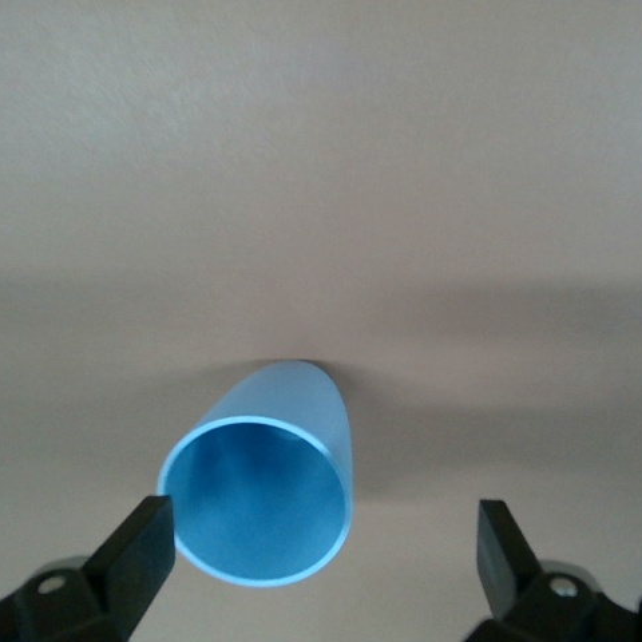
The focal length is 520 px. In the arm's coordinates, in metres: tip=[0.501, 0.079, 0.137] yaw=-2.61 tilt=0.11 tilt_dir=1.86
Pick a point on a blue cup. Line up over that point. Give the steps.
Blue cup: at (258, 478)
Going straight down, the gripper lands at: (339, 446)
Offset right in the picture ≈ -0.047 m
Offset up in the picture ≈ -0.044 m
Picture right, in the arm's axes = (cos(yaw), sin(yaw)) = (cos(-2.61), sin(-2.61)) = (-0.862, -0.507)
Picture up, in the arm's axes = (-sin(yaw), cos(yaw)) = (0.507, -0.862)
Move = offset right * picture right + offset up * picture up = -0.047 * (-0.862, -0.507) + (-0.044) * (0.507, -0.862) = (0.018, 0.062) m
Target = tip + move = (0.501, 0.079) + (0.018, 0.062) = (0.519, 0.141) m
Length of the move = sqrt(0.018^2 + 0.062^2) = 0.065 m
Lined up before the move (within 0.02 m)? 0.065 >= 0.02, so no
